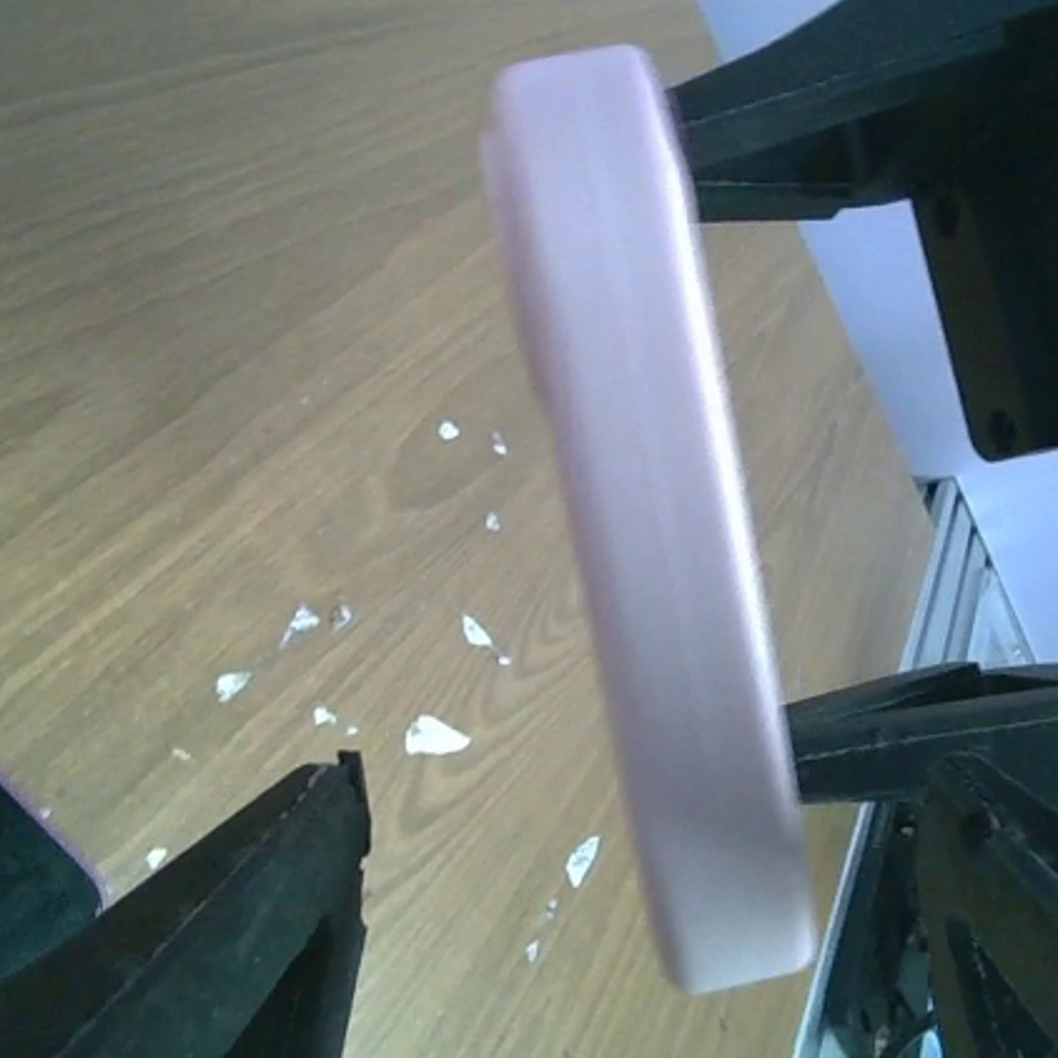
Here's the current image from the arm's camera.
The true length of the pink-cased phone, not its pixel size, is sixty-five millimetres.
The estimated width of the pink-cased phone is eleven millimetres.
